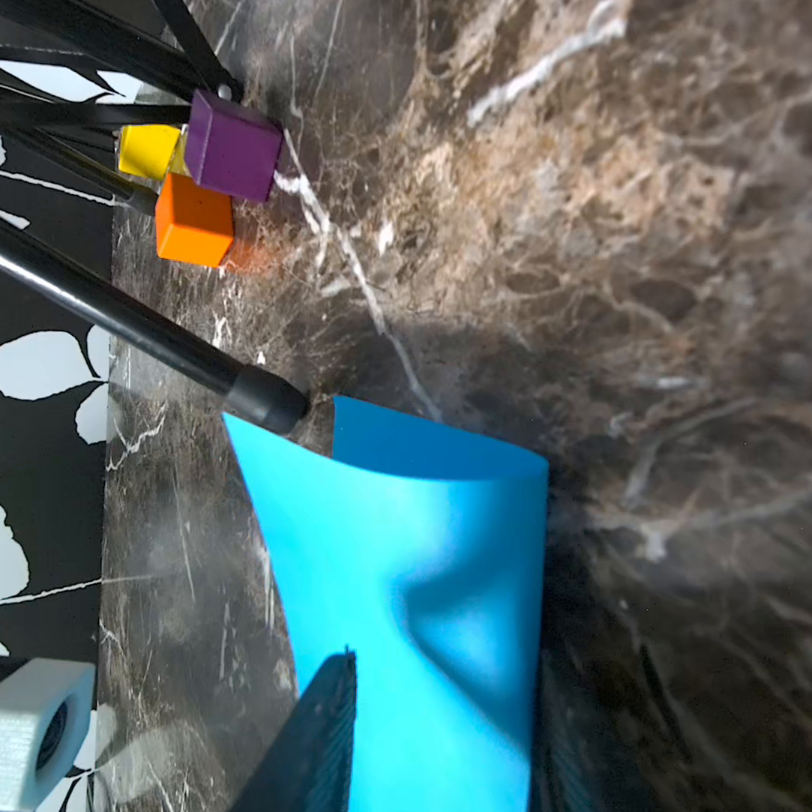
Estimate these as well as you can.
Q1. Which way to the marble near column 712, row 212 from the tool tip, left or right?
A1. Right.

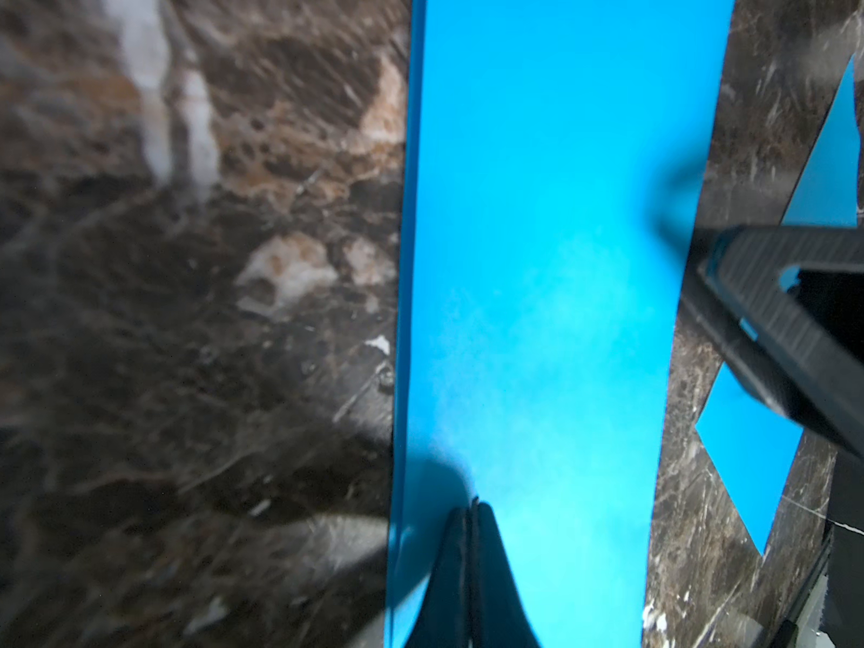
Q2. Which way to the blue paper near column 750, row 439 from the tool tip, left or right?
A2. Right.

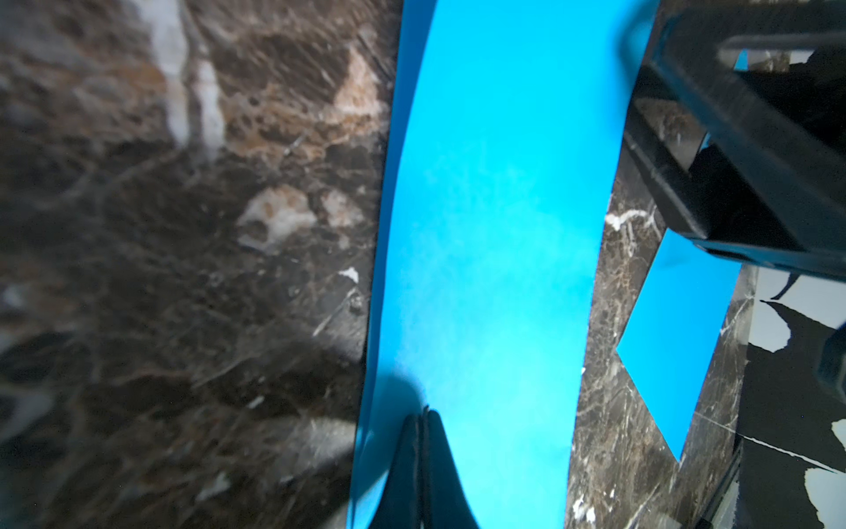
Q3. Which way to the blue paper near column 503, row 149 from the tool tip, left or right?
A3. Right.

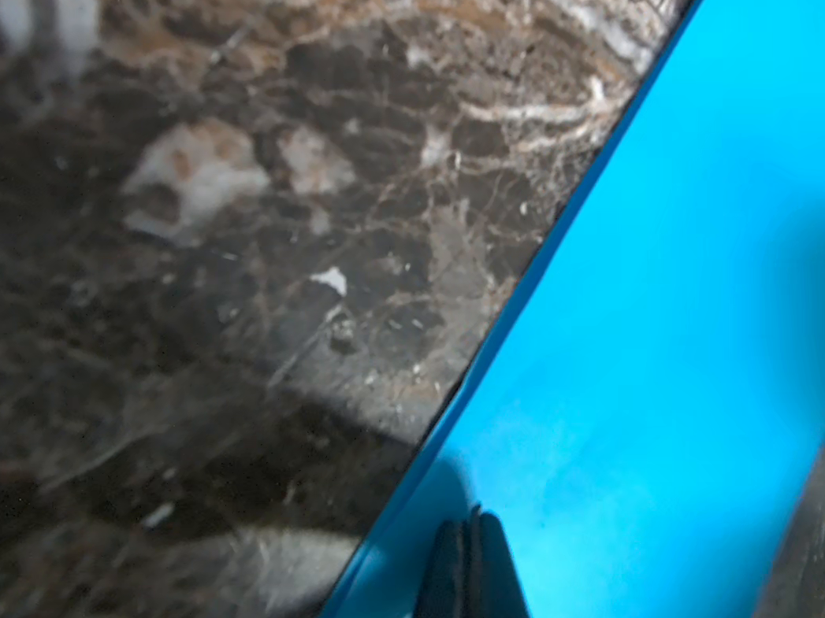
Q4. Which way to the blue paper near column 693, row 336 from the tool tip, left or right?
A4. Right.

